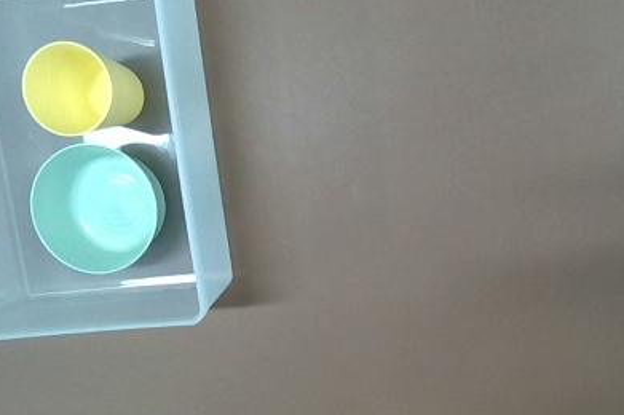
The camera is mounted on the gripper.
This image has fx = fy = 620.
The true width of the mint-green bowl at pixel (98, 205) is 11.7 cm.
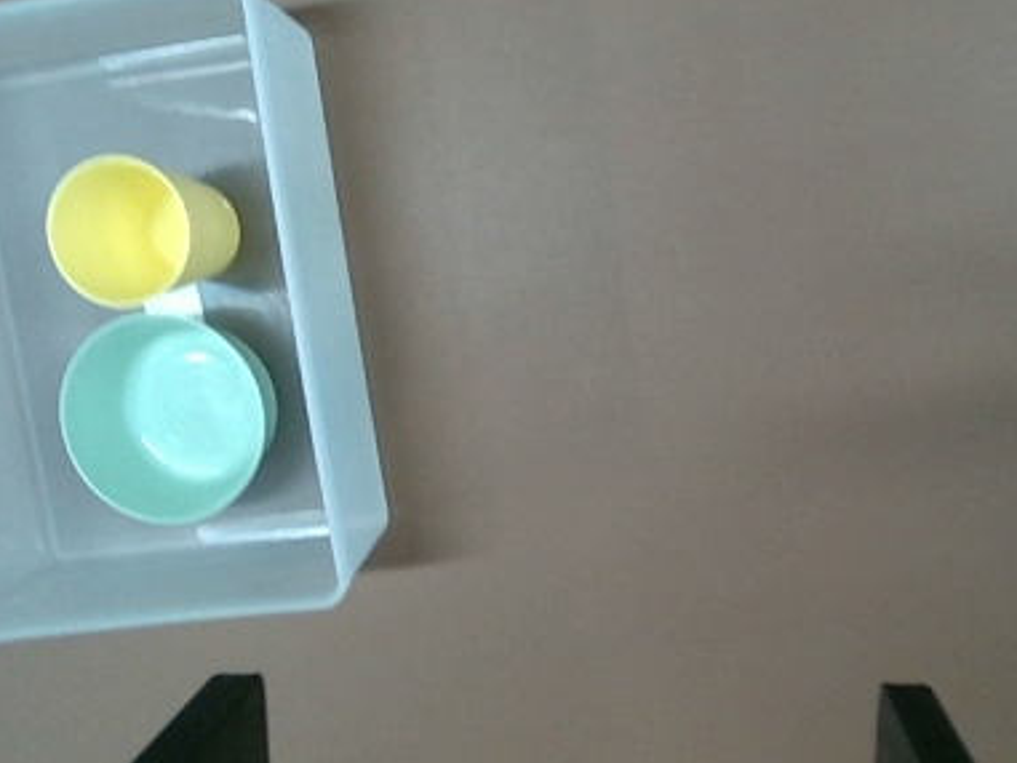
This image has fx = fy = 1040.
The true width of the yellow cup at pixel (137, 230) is 9.0 cm.
